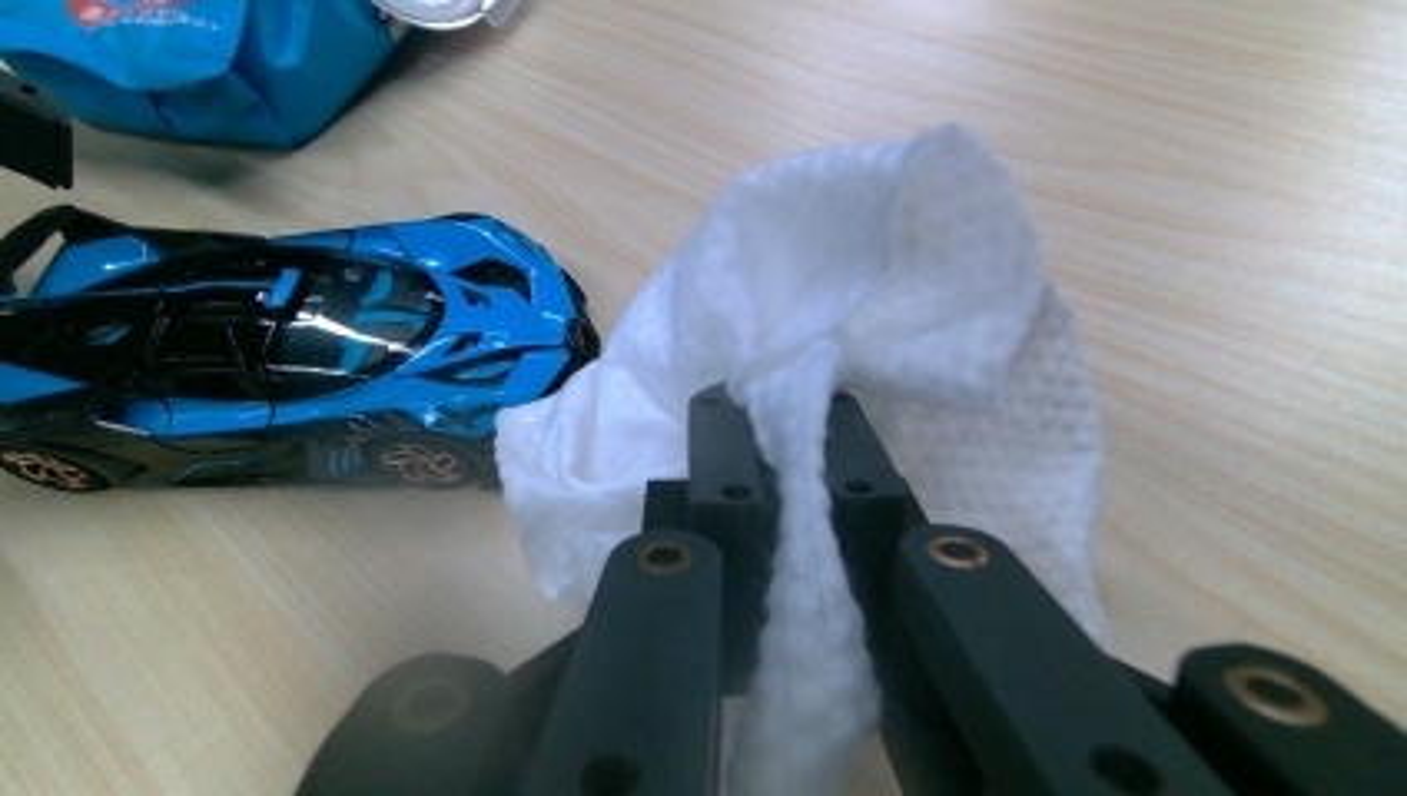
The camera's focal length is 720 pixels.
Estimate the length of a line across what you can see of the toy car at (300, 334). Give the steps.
Real span ≈ 5.9 cm
Opposite edges: (300, 237), (300, 479)
Span in the image = 479 − 237 = 242 px
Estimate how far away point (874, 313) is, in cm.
9.2
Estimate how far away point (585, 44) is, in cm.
27.4
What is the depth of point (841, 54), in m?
0.253
